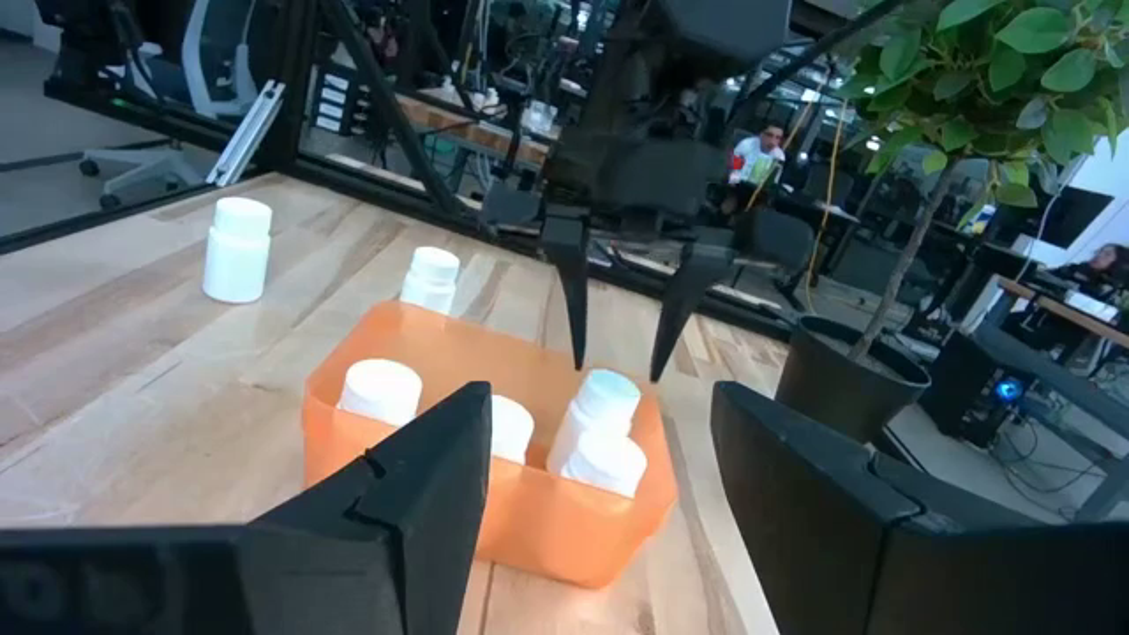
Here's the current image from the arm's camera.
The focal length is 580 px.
Between the orange basket and the bottle @ x=237, y=256, the one closer to the camera is the orange basket.
The estimate for the length of the bottle @ x=237, y=256 is 77 millimetres.
